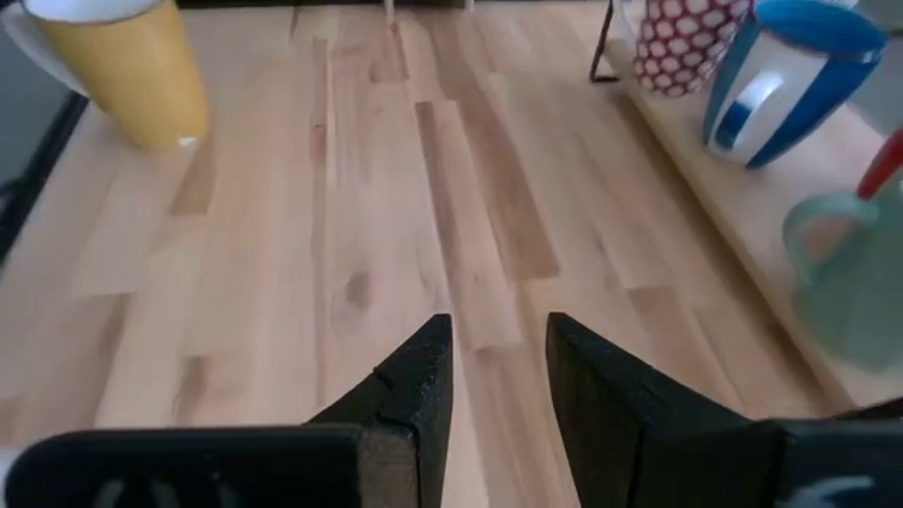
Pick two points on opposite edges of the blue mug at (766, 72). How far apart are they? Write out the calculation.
True size ≈ 7.7 cm
Edges: (728, 52), (834, 108)
Apparent size = √((834 - 728)² + (108 - 52)²) = 120 px
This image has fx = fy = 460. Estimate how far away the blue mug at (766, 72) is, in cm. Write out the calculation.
Depth = focal length × true size / apparent size = 460 × 7.7 / 120 = 29.5 cm
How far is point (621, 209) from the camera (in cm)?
39.7
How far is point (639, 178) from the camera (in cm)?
42.2
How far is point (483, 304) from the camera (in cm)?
33.1
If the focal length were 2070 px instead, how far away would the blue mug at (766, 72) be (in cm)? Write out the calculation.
Depth = focal length × true size / apparent size = 2070 × 7.7 / 120 = 132.8 cm
